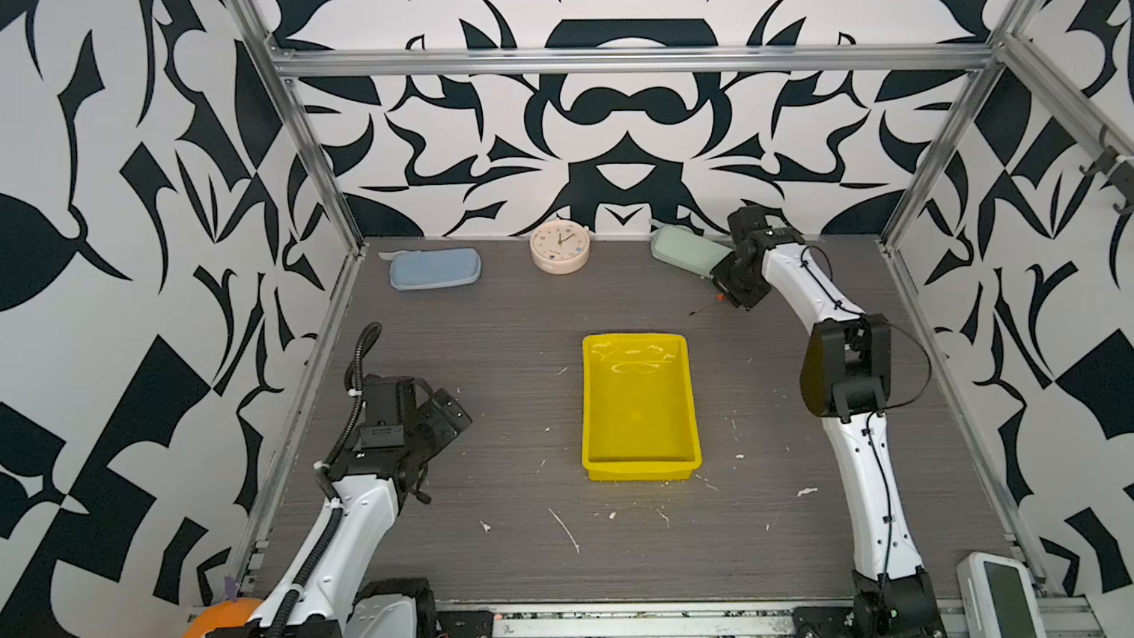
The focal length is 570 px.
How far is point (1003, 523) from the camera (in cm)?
87.8
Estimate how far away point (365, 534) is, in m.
0.541
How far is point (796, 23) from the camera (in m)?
0.926
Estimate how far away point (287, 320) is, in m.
1.030
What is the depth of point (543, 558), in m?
0.830
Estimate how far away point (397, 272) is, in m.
1.140
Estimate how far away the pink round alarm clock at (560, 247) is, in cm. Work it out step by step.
Edges: (530, 247), (590, 247)
Actual size ≈ 12.5 cm
Size in the image = 590 - 530 = 60 px
Depth = focal length * actual size / size in the image = 570 * 12.5 / 60 = 118.8 cm
